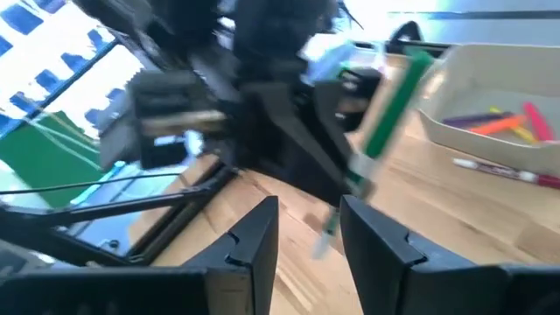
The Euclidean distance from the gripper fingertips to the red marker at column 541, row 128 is 412 millimeters.
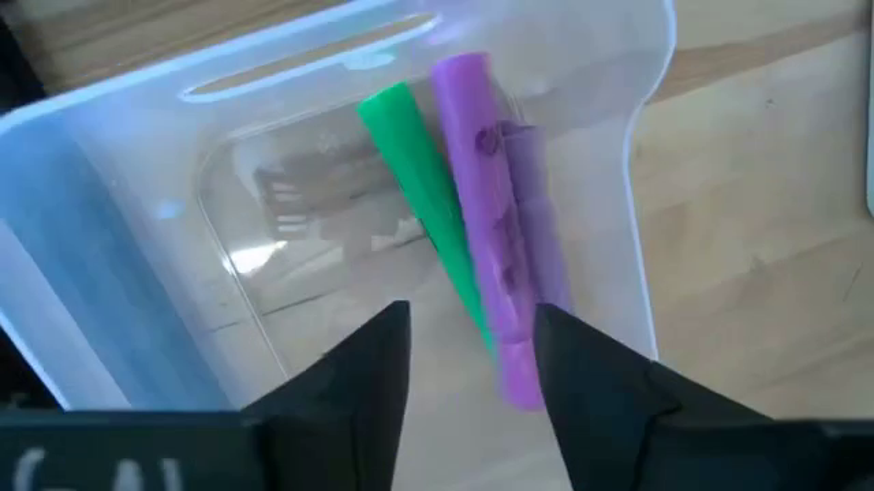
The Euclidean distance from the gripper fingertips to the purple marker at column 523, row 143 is 73 millimeters.
